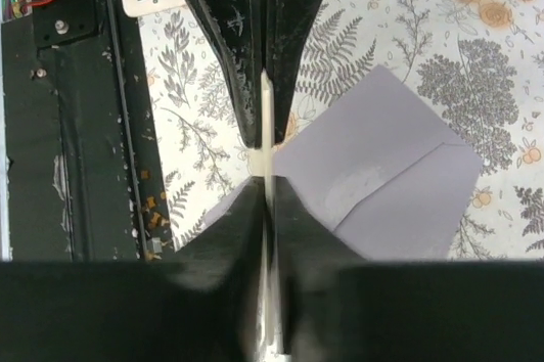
Along the tool axis, the grey envelope @ column 379, row 168 sits beyond the tool tip by 144mm.
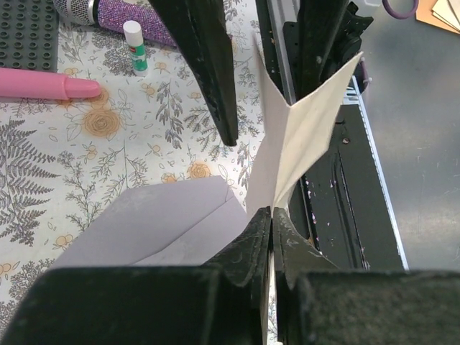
Along the tool axis, the grey envelope @ column 169, row 223 sits beyond the tool tip by 115mm.
